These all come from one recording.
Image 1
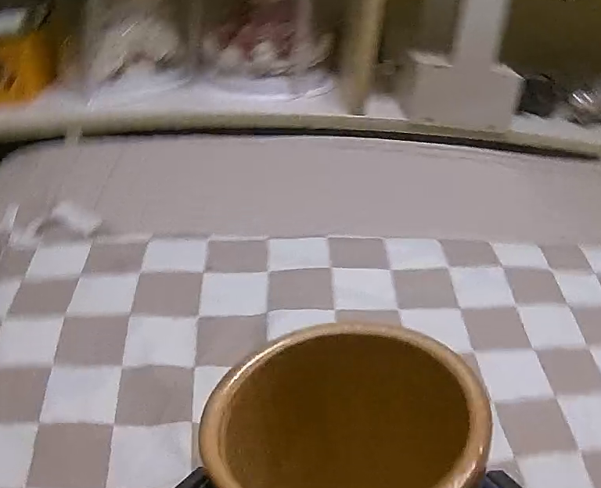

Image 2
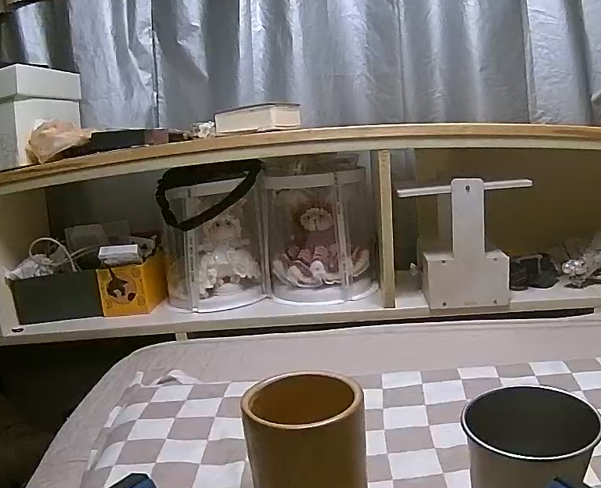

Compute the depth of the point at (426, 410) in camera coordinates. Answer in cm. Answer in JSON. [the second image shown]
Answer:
{"estimate_cm": 52.2}
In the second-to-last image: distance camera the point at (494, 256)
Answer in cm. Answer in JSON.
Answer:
{"estimate_cm": 40.4}
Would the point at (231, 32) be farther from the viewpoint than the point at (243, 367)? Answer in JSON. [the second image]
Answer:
{"estimate": true}
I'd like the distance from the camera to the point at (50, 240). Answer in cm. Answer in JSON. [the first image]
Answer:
{"estimate_cm": 39.3}
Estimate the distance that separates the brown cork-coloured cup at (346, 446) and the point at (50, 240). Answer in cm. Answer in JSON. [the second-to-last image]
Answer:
{"estimate_cm": 31.0}
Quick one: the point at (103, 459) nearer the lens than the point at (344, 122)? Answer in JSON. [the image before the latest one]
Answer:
{"estimate": true}
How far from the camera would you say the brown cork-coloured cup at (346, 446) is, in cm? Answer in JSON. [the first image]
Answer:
{"estimate_cm": 15.9}
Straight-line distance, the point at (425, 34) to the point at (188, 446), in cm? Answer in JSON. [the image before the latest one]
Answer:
{"estimate_cm": 61.8}
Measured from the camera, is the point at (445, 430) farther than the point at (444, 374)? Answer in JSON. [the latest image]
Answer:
{"estimate": false}
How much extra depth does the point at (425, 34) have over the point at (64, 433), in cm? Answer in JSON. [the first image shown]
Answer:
{"estimate_cm": 45.3}
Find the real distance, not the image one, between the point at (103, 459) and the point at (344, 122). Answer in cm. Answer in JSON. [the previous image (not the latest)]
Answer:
{"estimate_cm": 51.4}
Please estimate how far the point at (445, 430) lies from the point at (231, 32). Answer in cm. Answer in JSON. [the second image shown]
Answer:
{"estimate_cm": 93.3}
